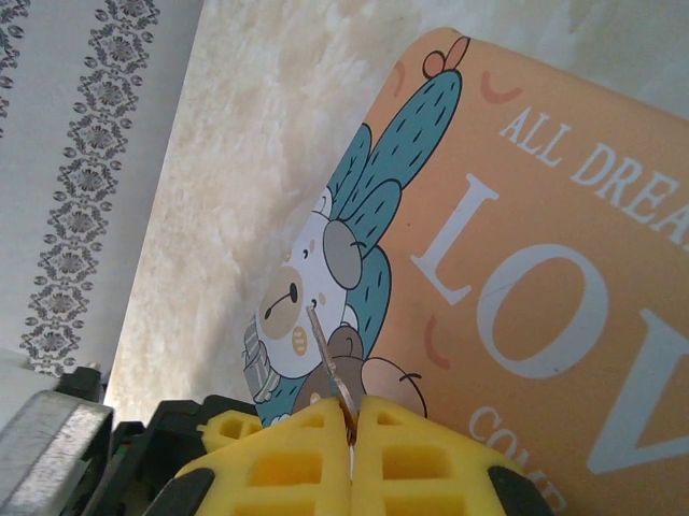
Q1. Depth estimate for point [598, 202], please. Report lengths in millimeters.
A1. approx. 70 mm

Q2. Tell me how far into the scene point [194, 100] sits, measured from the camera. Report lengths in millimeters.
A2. approx. 495 mm

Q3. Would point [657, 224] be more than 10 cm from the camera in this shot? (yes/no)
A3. no

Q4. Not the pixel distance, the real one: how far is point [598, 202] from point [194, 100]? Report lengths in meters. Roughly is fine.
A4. approx. 0.51 m

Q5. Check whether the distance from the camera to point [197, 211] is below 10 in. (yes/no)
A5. no

